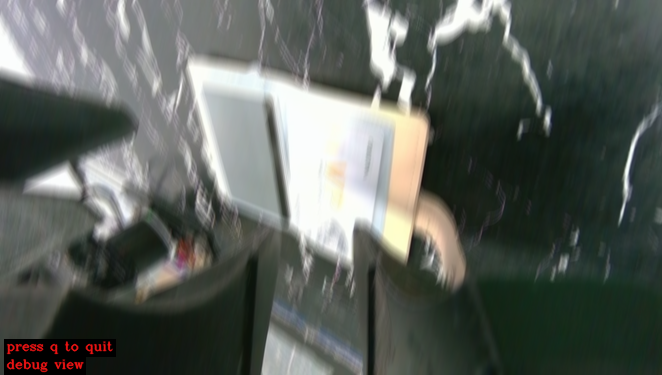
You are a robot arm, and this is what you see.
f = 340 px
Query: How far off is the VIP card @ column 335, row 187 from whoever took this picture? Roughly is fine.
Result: about 18 cm
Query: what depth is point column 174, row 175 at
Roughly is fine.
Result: about 33 cm
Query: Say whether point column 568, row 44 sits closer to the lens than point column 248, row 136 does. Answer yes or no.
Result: yes
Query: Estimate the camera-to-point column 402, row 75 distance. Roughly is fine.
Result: about 14 cm
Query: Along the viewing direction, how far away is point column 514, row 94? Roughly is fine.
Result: about 11 cm
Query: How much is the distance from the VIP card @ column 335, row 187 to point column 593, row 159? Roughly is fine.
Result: about 11 cm
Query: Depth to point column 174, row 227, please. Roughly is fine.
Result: about 39 cm
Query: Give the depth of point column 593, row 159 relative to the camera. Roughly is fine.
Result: about 11 cm
